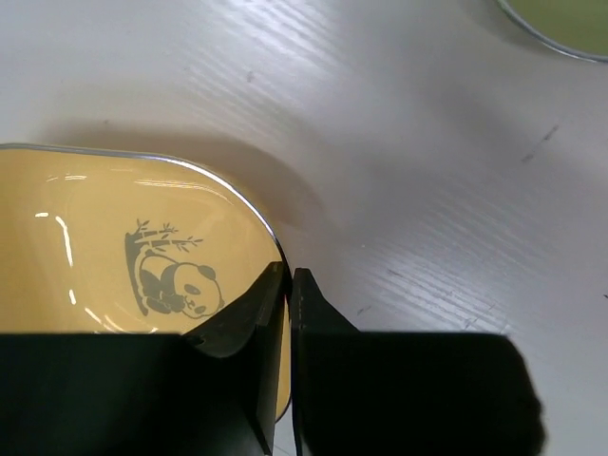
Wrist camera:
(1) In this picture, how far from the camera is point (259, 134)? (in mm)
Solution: It's roughly 149mm from the lens.
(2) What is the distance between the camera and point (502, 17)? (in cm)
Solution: About 12.0cm from the camera.
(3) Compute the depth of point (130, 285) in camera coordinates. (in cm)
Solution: 18.2cm.
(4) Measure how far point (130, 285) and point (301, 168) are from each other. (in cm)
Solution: My estimate is 10.3cm.
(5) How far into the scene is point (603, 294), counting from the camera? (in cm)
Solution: That's 16.0cm.
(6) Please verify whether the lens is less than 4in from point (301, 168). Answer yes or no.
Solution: No
